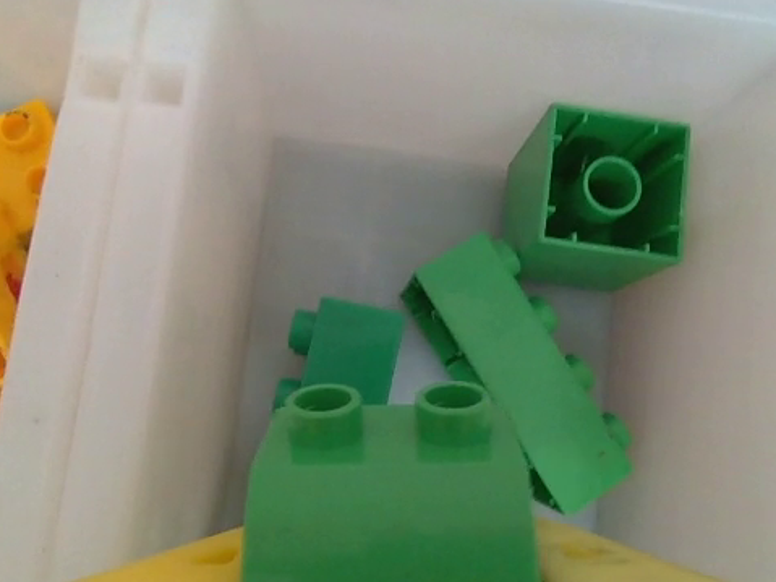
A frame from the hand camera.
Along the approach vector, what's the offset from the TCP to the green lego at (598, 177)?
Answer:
Something like 0.074 m.
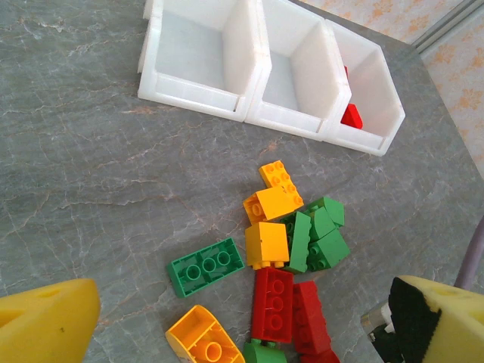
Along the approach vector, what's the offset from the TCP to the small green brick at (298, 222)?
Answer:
Something like 0.201 m.
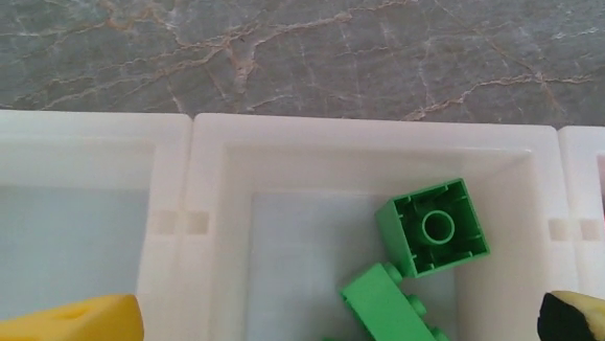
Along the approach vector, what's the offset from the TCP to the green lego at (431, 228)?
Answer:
Something like 0.071 m.
